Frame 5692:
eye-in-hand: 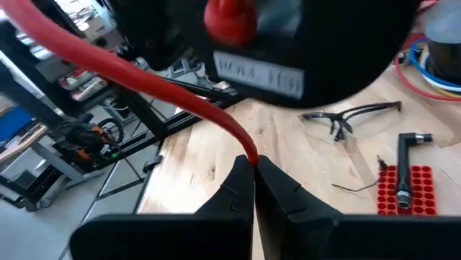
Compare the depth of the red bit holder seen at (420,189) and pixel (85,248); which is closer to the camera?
Looks like pixel (85,248).
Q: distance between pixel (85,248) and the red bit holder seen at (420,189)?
Just about 11.3 inches.
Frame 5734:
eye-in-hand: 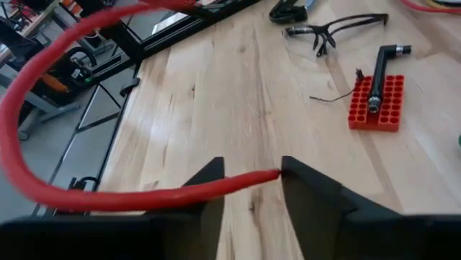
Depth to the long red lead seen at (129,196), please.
Depth: 2.6 inches.
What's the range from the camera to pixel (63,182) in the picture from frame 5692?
About 119.9 inches.
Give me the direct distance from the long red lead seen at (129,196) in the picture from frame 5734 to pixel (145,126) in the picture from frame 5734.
It's about 15.6 inches.
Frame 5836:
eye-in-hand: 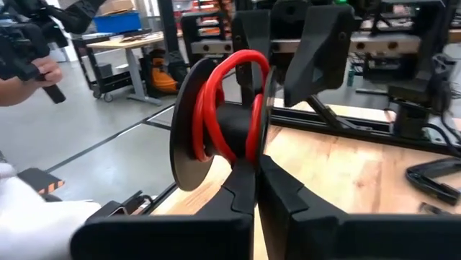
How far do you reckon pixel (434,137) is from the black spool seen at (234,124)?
I get 20.8 inches.
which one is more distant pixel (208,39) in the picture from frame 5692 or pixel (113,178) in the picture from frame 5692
That would be pixel (113,178) in the picture from frame 5692.
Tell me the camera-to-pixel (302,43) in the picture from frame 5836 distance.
5.7 inches or so.
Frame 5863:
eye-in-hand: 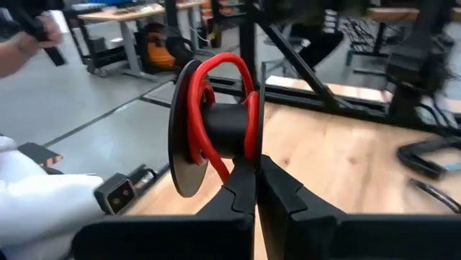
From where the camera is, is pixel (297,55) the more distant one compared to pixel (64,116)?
no
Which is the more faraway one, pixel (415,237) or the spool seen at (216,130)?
The spool seen at (216,130).
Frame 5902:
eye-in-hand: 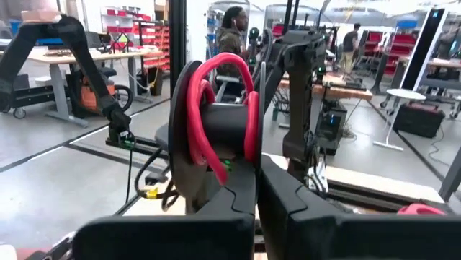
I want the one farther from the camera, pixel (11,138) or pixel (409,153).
Looks like pixel (409,153).
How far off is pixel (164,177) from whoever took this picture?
25.7 inches, roughly.
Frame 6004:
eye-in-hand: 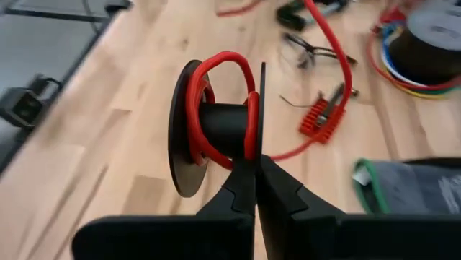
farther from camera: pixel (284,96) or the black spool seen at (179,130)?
Pixel (284,96) is farther.
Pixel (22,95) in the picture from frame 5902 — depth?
Somewhere near 113.1 inches.
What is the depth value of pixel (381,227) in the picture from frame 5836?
Roughly 1.3 inches.
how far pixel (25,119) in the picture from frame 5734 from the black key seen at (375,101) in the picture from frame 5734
I get 149.4 inches.
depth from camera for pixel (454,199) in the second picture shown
It's roughly 7.2 inches from the lens.
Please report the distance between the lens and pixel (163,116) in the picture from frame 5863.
Looks like 87.4 inches.
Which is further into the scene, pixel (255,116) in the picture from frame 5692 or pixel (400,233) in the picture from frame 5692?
pixel (255,116) in the picture from frame 5692
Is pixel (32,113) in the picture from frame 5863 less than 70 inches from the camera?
no
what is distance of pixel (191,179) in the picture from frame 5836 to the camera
That's 4.7 inches.
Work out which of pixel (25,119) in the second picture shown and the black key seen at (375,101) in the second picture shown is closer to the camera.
It looks like the black key seen at (375,101) in the second picture shown is nearer.
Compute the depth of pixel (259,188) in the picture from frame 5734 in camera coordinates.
Maybe 10.4 inches.
